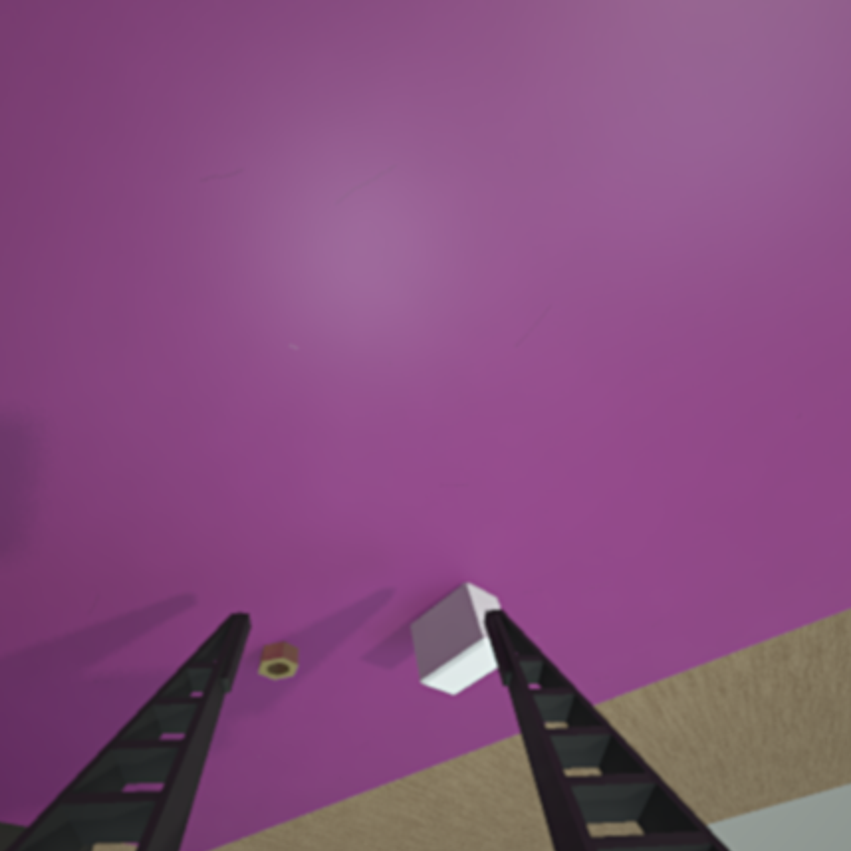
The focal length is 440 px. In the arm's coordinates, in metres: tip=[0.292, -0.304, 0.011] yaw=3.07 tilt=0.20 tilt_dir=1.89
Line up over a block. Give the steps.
Block: at (455, 639)
Going straight down, the gripper lands at: (362, 542)
Error right in the picture ≈ 0.036 m
Error up in the picture ≈ -0.038 m
Picture right, in the arm's axes = (cos(yaw), sin(yaw)) = (cos(3.07), sin(3.07)) = (-0.997, 0.072)
Picture up, in the arm's axes = (-sin(yaw), cos(yaw)) = (-0.072, -0.997)
Move = error right × picture right + error up × picture up = 0.036 × (-0.997, 0.072) + (-0.038) × (-0.072, -0.997) = (-0.033, 0.040) m
Target = tip + move = (0.292, -0.304) + (-0.033, 0.040) = (0.259, -0.264) m
Length of the move = √((-0.033)² + 0.040²) = 0.052 m
Lined up before the move (within 0.02 m)? 0.052 ≥ 0.02, so no
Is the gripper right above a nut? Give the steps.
Nut: at (278, 653)
Going straight down, the gripper lands at: (362, 542)
Error right in the picture ≈ -0.039 m
Error up in the picture ≈ -0.061 m
Picture right, in the arm's axes = (cos(yaw), sin(yaw)) = (cos(3.07), sin(3.07)) = (-0.997, 0.072)
Picture up, in the arm's axes = (-sin(yaw), cos(yaw)) = (-0.072, -0.997)
Move = error right × picture right + error up × picture up = -0.039 × (-0.997, 0.072) + (-0.061) × (-0.072, -0.997) = (0.043, 0.058) m
Target = tip + move = (0.292, -0.304) + (0.043, 0.058) = (0.335, -0.246) m
Length of the move = √(0.043² + 0.058²) = 0.072 m
Lined up (within 0.02 m)? 0.072 ≥ 0.02, so no
